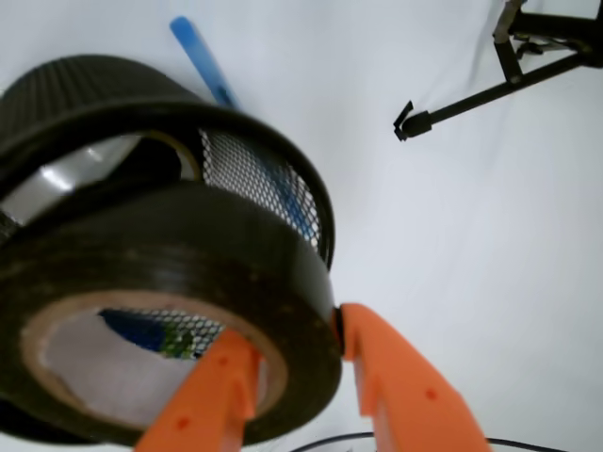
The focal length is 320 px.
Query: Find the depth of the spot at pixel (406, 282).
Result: 15.8in
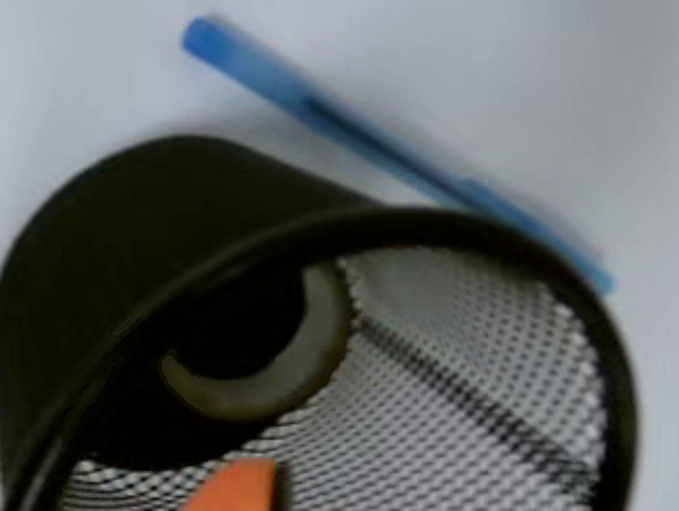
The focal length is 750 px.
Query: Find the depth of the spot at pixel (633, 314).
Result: 10.1in
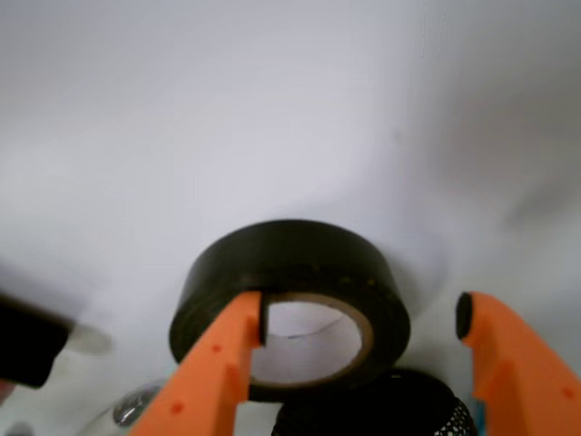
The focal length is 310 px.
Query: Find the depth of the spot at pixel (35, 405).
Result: 5.0in
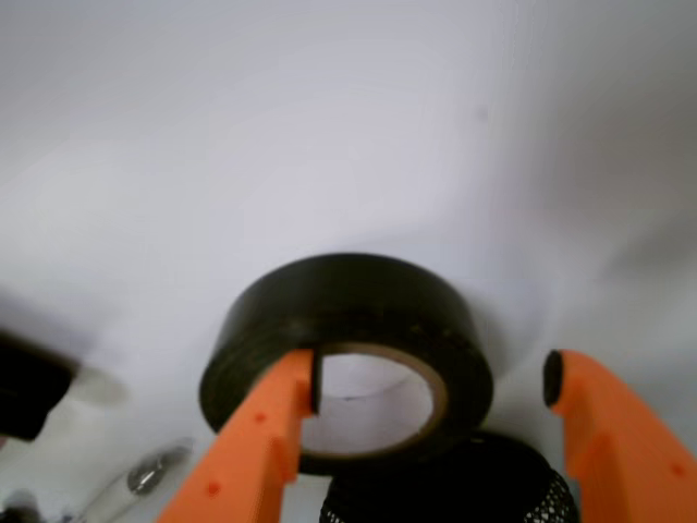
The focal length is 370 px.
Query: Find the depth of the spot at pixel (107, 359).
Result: 3.8in
